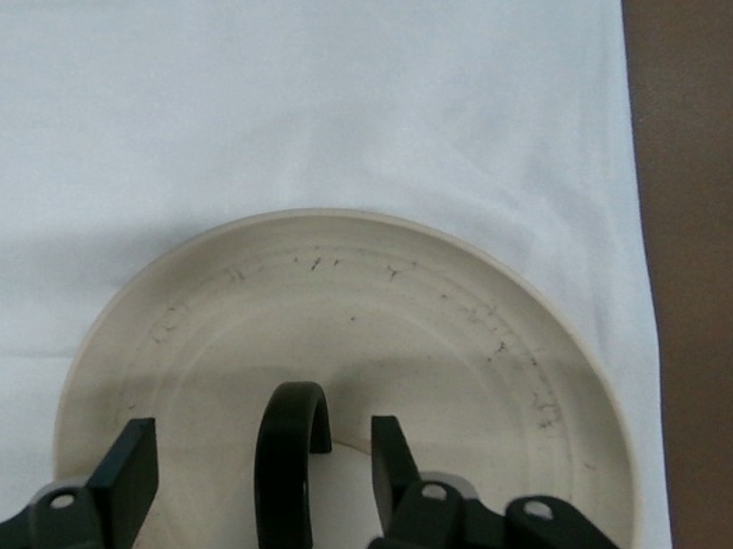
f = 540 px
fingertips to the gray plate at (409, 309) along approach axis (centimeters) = 5.1
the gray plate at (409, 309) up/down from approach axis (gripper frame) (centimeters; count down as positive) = -2.8
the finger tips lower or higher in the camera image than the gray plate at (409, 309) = lower
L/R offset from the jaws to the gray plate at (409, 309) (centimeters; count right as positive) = +5.4
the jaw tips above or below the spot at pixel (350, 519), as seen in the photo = above
